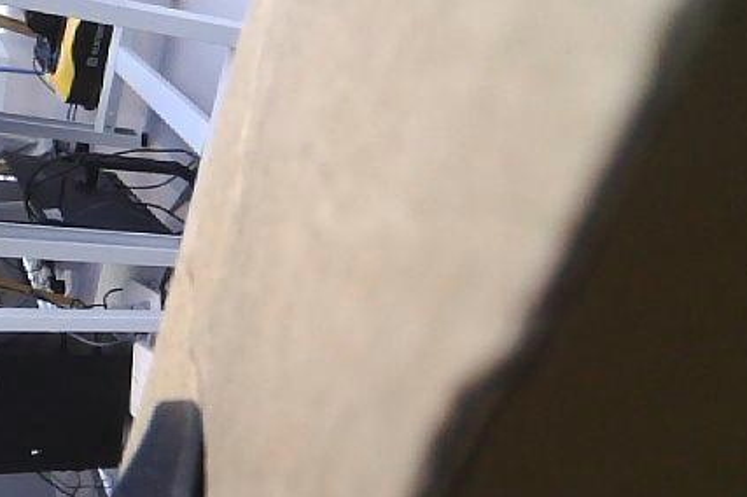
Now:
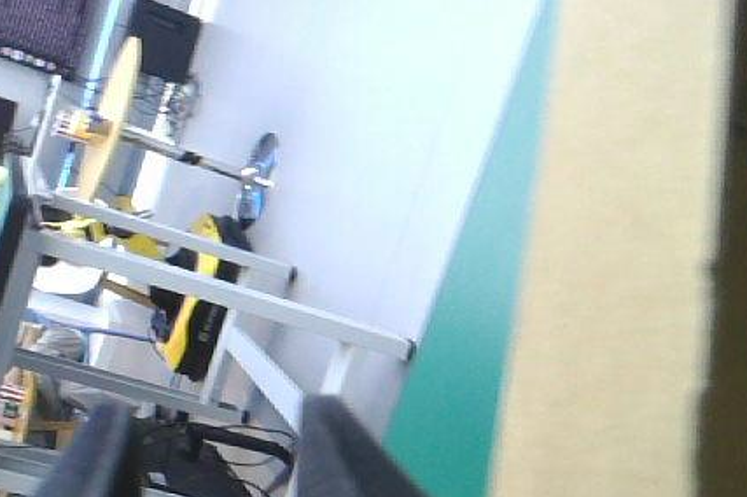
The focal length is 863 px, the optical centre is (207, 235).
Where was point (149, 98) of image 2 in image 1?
out of view
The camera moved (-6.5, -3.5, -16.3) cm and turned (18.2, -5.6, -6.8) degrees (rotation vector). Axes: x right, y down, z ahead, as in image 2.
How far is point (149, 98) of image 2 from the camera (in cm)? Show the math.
Match in image 1: out of view, so can't triangulate
Estimated depth ≈ 504.0 cm
